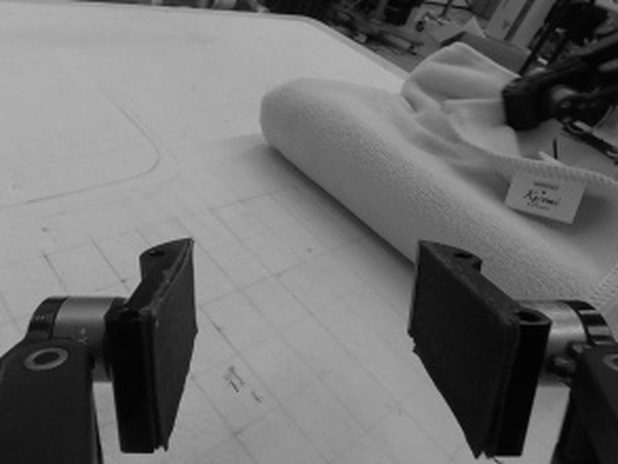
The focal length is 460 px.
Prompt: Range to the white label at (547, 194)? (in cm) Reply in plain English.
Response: The estimated depth of the white label at (547, 194) from the camera is 20.9 cm.

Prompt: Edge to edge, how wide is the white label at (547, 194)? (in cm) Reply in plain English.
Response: The estimated width of the white label at (547, 194) is 1.5 cm.

